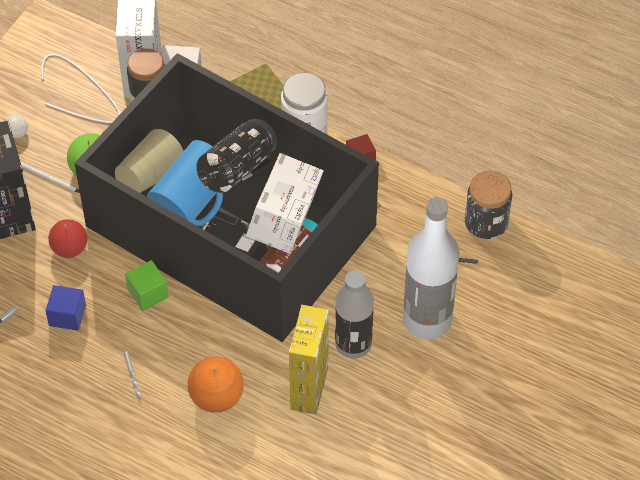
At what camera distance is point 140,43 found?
3065 millimetres

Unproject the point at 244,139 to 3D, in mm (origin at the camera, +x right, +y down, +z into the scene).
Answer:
(-114, -152, 2895)

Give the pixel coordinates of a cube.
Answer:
(146, 285)

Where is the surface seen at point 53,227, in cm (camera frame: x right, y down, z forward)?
(-41.5, -1.9, 297.7)

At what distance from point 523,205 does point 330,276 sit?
39.36 inches

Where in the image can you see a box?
(284, 203)

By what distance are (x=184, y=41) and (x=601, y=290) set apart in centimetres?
144.5

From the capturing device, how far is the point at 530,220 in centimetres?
304.2

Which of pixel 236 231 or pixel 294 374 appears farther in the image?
pixel 236 231

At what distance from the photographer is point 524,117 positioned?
3.99 metres

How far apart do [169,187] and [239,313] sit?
220 mm

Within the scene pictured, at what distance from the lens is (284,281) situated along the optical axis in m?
2.79

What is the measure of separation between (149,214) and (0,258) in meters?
0.29

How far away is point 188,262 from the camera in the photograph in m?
2.91

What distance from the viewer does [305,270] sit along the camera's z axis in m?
2.84

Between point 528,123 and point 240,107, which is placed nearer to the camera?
point 240,107

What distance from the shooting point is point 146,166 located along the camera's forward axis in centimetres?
295.7

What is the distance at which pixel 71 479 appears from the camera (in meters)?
2.79

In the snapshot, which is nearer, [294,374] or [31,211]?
[294,374]
